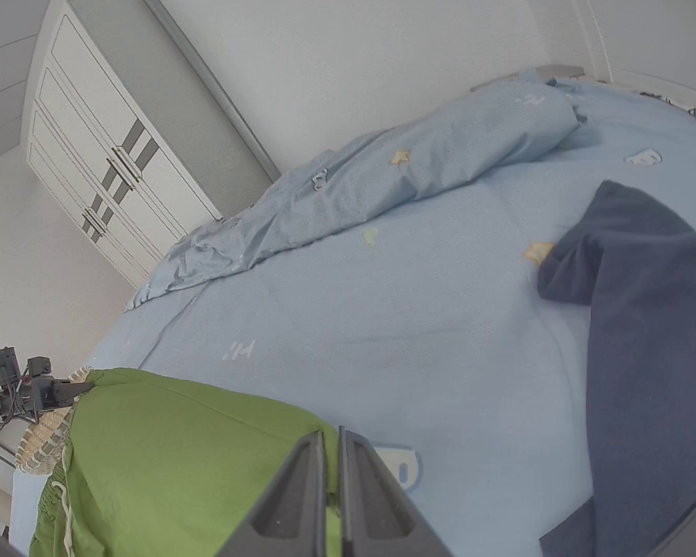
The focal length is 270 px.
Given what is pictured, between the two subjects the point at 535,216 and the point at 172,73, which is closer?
the point at 535,216

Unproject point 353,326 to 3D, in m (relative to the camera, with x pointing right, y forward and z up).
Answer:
(0.005, 0.248, -0.044)

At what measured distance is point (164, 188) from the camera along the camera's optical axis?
1.160m

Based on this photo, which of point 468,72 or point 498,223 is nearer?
point 498,223

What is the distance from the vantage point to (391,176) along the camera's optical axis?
0.389 meters

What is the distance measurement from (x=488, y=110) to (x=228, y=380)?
52.0cm

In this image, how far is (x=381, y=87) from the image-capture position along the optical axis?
1.125m

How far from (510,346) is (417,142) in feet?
1.128

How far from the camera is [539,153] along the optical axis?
0.301m

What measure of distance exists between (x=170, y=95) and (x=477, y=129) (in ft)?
4.709

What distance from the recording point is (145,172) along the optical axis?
111.4 cm

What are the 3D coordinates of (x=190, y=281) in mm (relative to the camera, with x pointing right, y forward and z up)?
(-428, 662, -3)

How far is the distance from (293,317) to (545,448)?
0.863 ft

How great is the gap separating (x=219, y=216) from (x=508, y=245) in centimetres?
128.1

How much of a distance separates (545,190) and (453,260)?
5.70 inches

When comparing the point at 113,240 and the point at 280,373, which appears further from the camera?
the point at 113,240

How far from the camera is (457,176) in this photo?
1.148ft

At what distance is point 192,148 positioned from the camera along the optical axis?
1114mm

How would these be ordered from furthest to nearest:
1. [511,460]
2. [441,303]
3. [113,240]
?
[113,240], [441,303], [511,460]

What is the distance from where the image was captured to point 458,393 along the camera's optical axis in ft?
0.504

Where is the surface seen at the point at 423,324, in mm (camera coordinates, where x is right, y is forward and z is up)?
(61, 211, -36)

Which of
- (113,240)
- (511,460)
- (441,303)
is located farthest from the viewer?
(113,240)

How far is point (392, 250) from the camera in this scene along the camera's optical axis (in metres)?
0.315
